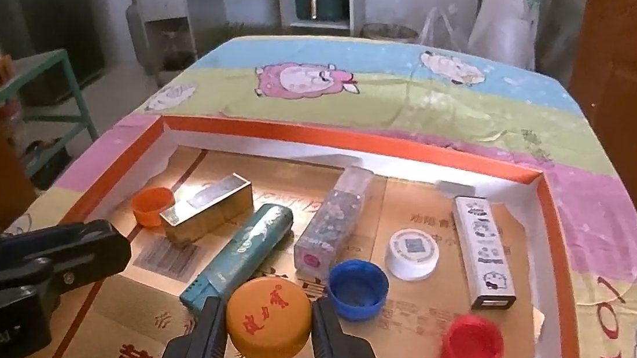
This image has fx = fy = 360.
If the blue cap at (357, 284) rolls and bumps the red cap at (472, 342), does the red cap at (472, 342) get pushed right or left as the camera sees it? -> Right.
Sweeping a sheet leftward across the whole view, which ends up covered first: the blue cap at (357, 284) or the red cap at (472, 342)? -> The red cap.
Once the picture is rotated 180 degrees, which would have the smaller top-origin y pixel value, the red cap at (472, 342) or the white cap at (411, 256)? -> The red cap.
